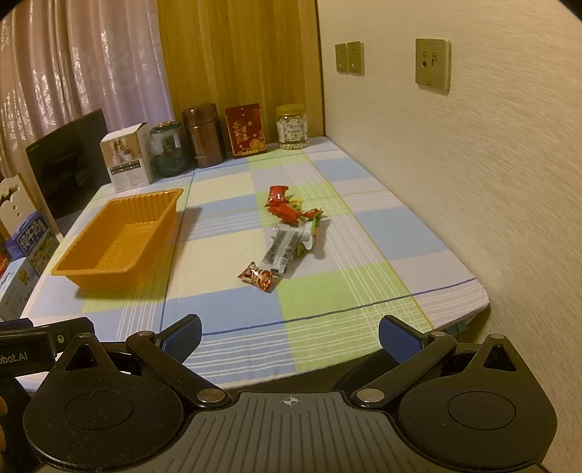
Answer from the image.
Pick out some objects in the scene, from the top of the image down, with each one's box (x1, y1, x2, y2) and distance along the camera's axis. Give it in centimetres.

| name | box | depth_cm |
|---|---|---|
| beige wall socket | [415, 39, 451, 92] | 29.4 |
| beige wall socket | [347, 41, 364, 75] | 52.1 |
| beige wall socket | [335, 43, 348, 73] | 58.3 |
| brown metal canister | [182, 103, 226, 168] | 71.8 |
| clear plastic jar | [276, 104, 308, 150] | 77.5 |
| green glass jar | [150, 121, 194, 177] | 72.7 |
| white cardboard box | [100, 123, 154, 192] | 67.1 |
| red snack bag | [264, 186, 288, 207] | 54.0 |
| orange plastic basket | [51, 189, 183, 289] | 50.6 |
| red snack bag | [268, 203, 301, 226] | 46.6 |
| clear plastic snack packet | [260, 224, 302, 275] | 40.7 |
| red candy wrapper | [238, 262, 273, 292] | 38.1 |

